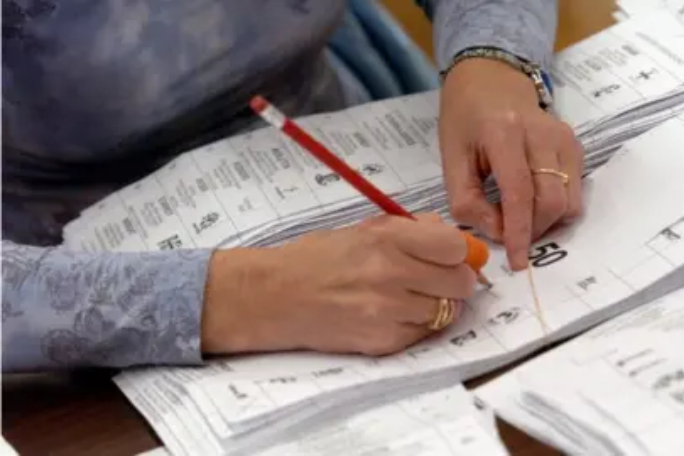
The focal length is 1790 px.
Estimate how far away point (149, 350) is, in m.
0.968
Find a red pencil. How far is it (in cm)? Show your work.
Location: (357, 179)
Opposite edges: (250, 102), (490, 282)
Apparent span = √((490 − 250)² + (282 − 102)²) = 300 px
Physical span ≈ 15.7 cm
Distance from the camera = focal length × physical span ÷ apparent span = 1790 × 15.7 ÷ 300 = 93.7 cm
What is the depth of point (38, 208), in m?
1.196
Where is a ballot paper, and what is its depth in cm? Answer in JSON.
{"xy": [392, 149], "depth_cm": 111.9}
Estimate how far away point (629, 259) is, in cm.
99.8
